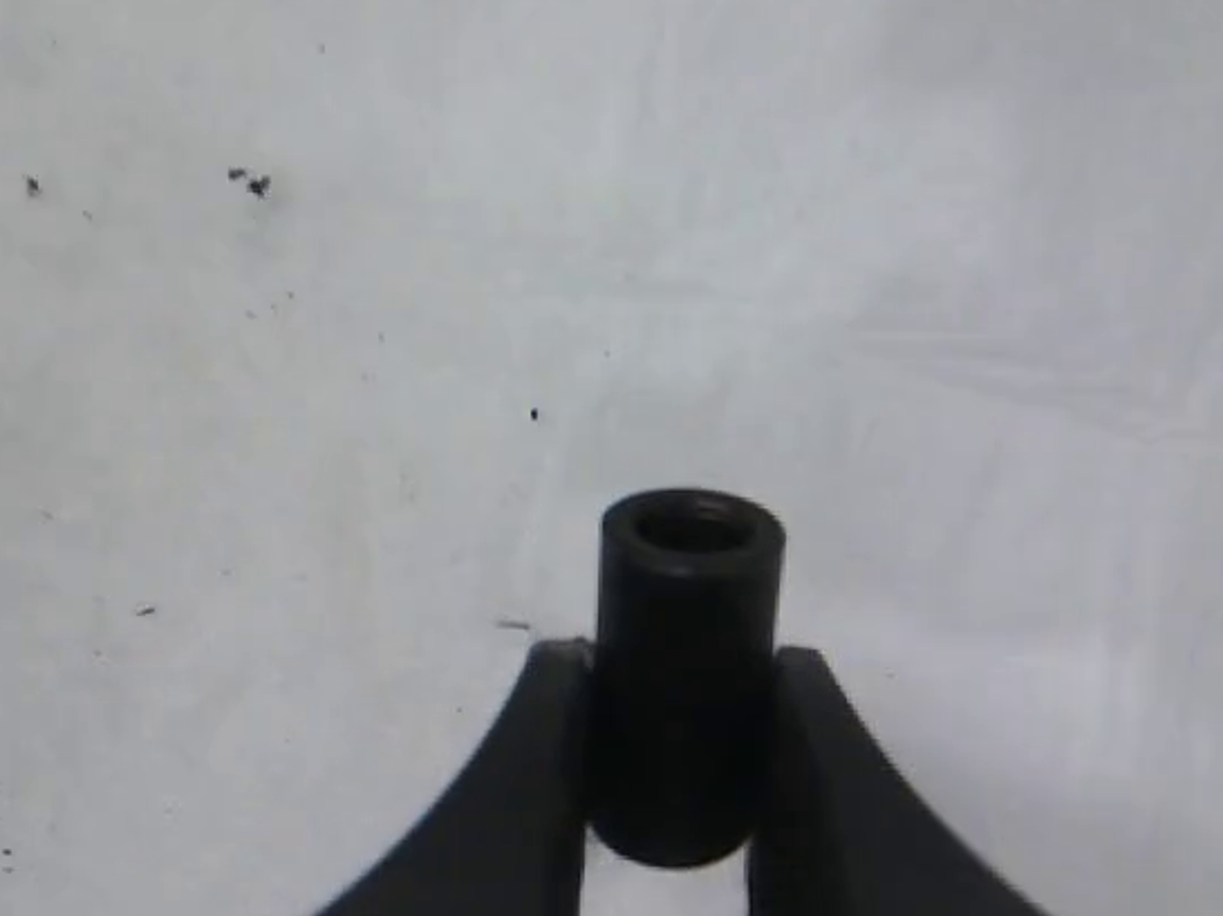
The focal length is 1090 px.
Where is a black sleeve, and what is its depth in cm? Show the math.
Pixel: (693, 567)
Edge pixels: (675, 868), (695, 490)
Size in pixels = √((695 − 675)² + (868 − 490)²) = 379 px
Actual size ≈ 3.9 cm
Distance = focal length × actual size ÷ size in pixels = 1090 × 3.9 ÷ 379 = 11.2 cm
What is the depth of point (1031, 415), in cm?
24.0
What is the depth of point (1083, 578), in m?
0.239
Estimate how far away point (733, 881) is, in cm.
23.3
